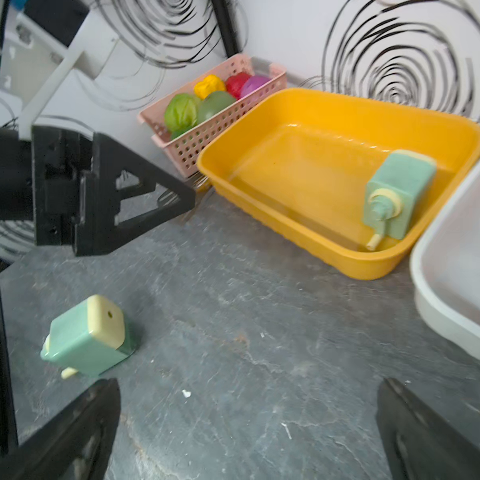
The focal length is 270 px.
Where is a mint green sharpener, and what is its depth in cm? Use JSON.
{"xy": [88, 342], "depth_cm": 29.9}
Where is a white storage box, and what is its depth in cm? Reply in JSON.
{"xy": [475, 289], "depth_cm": 28.1}
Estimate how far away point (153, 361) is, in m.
0.34
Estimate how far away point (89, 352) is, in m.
0.31
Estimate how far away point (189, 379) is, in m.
0.31
